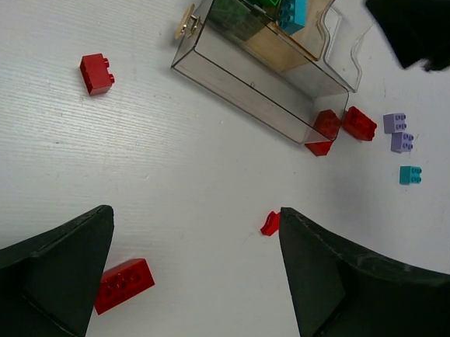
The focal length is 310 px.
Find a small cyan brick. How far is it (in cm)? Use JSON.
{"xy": [409, 174], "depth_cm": 55.3}
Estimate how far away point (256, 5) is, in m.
0.362
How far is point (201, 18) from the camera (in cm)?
32.4
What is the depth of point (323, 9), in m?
0.412
